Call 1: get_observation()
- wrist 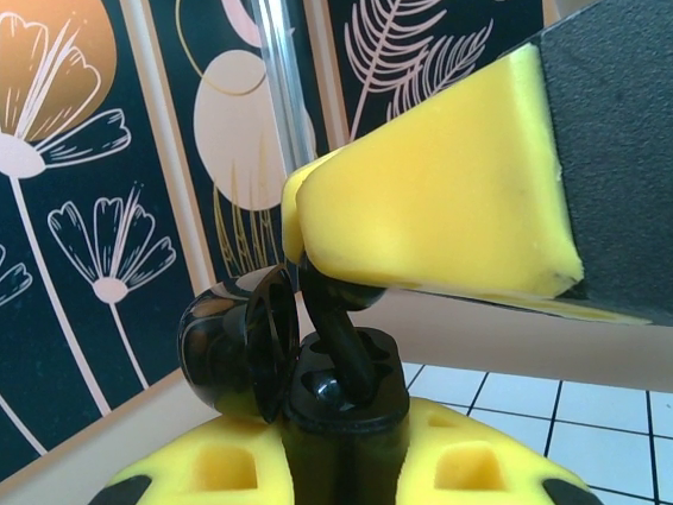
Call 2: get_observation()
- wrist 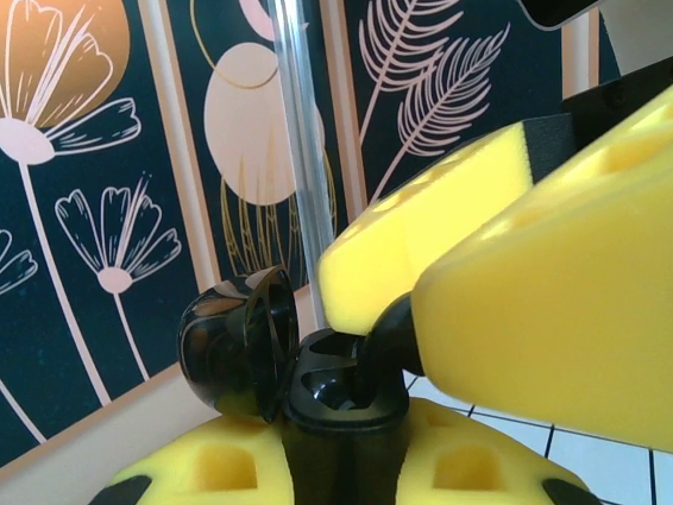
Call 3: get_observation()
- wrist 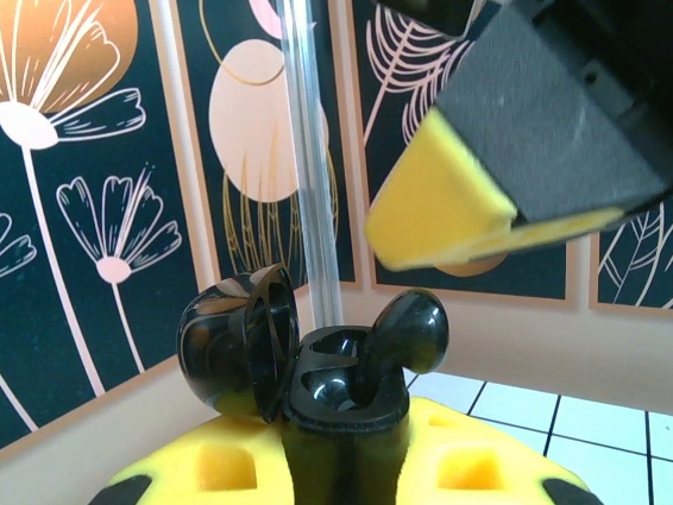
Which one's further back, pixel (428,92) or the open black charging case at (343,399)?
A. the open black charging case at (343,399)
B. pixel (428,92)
B

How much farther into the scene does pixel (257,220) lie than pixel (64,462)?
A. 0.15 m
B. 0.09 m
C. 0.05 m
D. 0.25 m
D

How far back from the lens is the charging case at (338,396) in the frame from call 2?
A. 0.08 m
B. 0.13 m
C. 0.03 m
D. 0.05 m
A

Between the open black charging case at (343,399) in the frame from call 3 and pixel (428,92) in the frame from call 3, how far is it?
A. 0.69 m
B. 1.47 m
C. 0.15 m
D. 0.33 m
A

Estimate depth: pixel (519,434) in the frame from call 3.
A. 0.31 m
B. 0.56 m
B

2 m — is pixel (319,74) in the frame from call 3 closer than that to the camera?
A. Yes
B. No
A

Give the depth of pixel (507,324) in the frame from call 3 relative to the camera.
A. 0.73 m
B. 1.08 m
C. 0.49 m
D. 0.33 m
A

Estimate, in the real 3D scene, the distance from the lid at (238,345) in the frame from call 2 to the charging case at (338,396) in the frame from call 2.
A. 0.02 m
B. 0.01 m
A

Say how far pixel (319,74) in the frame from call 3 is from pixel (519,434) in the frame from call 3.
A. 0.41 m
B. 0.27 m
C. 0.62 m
C

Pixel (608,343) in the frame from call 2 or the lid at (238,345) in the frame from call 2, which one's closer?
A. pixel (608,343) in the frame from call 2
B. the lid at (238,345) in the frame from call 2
A

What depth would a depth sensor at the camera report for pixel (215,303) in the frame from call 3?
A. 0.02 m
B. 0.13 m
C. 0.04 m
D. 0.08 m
D

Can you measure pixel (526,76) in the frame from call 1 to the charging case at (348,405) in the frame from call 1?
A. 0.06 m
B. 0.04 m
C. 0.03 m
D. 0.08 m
A

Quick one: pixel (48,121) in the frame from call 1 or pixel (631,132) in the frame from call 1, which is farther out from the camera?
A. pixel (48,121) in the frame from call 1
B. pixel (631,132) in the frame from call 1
A

